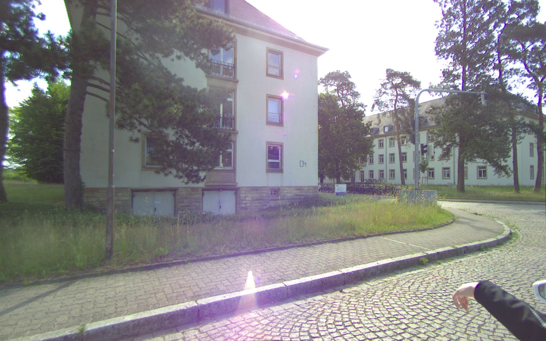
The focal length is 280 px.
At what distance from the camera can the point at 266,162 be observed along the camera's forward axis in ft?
80.4

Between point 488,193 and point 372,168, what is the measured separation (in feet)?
146

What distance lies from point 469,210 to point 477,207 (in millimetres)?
2291

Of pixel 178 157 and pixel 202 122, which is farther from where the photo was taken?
pixel 178 157

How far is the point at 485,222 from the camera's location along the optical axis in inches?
384

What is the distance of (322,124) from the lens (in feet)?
124

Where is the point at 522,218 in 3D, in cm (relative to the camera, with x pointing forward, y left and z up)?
(1177, -1041, -186)

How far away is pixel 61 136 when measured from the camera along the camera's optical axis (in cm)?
1165

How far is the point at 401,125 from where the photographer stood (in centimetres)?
5207

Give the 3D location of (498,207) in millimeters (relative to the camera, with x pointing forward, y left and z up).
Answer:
(15680, -12481, -1883)

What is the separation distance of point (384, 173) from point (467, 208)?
52.3 metres

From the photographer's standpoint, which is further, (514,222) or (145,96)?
(514,222)

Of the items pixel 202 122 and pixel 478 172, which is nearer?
pixel 202 122

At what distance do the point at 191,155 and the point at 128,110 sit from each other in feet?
11.3

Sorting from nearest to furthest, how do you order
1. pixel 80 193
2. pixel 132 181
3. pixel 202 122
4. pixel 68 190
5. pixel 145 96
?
pixel 145 96 → pixel 202 122 → pixel 68 190 → pixel 80 193 → pixel 132 181

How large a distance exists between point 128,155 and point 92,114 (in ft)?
9.06

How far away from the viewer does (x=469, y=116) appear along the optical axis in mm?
25383

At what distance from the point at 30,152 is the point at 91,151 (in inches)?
1311

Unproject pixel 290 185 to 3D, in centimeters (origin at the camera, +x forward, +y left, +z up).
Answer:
(2200, -123, -94)

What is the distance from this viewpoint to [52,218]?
7.87m

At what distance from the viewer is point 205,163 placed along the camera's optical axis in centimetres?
1147

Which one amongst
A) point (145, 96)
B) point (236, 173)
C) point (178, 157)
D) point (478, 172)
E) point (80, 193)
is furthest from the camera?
point (478, 172)

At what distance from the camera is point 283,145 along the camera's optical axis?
21771mm
